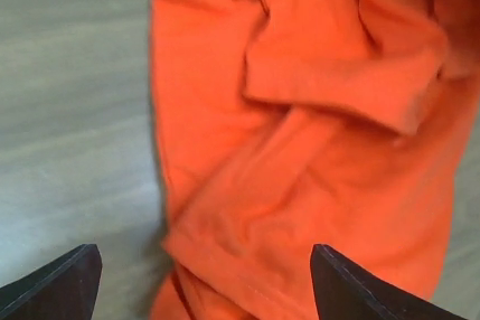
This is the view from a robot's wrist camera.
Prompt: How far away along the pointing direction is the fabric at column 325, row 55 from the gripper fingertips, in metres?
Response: Approximately 0.162 m.

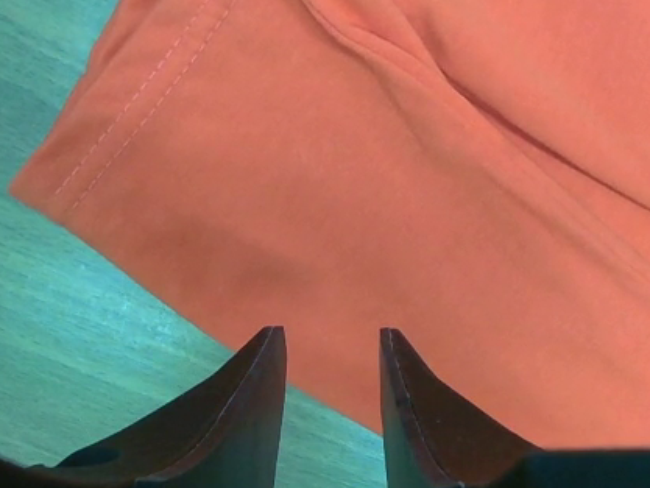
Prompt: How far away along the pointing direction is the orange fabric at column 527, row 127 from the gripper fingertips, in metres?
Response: Approximately 0.077 m.

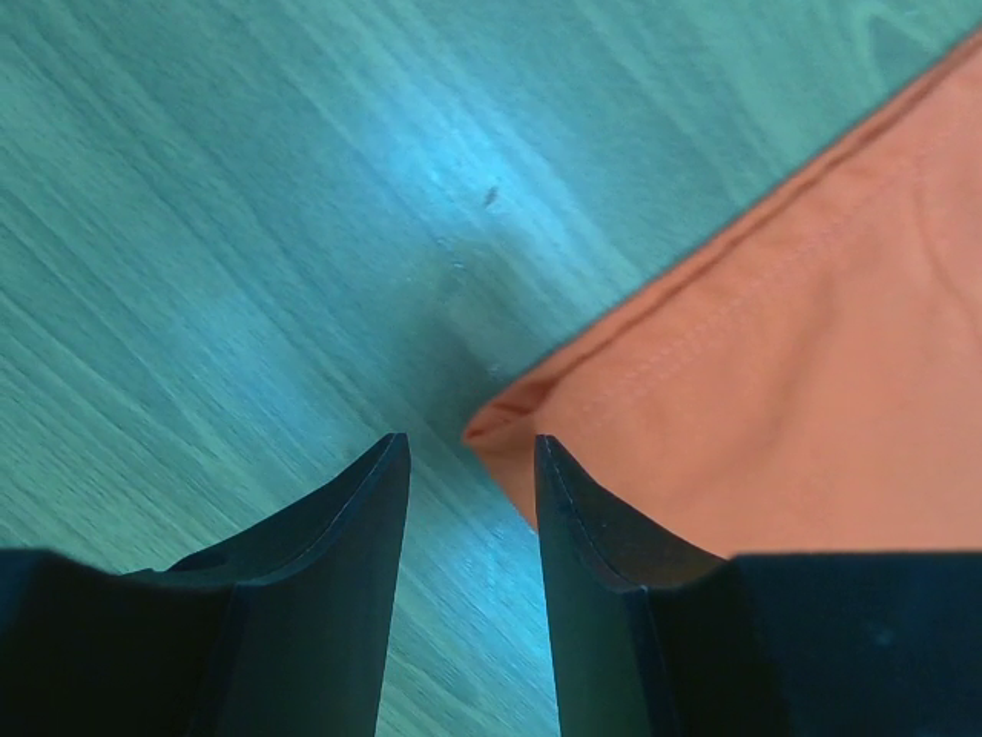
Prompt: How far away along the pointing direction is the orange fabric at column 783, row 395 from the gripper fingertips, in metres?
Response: Approximately 0.025 m.

